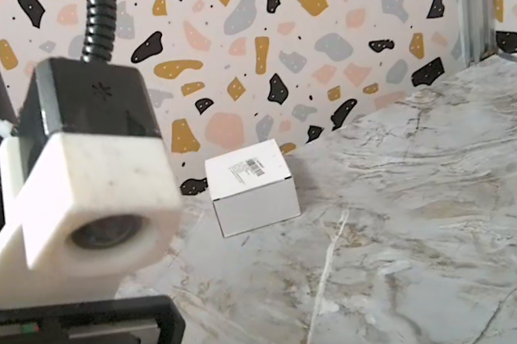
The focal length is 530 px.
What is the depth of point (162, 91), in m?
0.711
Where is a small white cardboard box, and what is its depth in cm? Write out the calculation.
Location: (250, 183)
Endpoints: (211, 199), (292, 175)
Size in pixels = sqrt((292 - 211)^2 + (199 - 175)^2) = 84 px
Actual size ≈ 9.1 cm
Distance from the camera = focal length * actual size / size in pixels = 530 * 9.1 / 84 = 57.4 cm
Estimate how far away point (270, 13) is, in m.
0.717
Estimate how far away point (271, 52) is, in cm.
73.5
